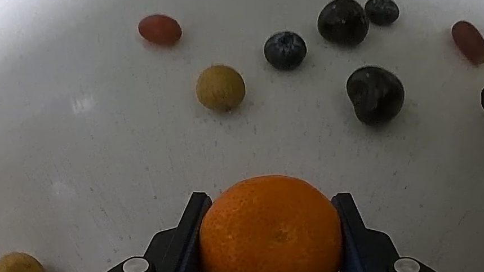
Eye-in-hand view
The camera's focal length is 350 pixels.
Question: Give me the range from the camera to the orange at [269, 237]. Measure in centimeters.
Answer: 8.5

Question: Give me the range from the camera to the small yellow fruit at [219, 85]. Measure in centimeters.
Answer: 15.6

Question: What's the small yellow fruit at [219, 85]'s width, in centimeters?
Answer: 2.3

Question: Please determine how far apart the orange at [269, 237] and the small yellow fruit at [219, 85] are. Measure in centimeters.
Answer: 8.7

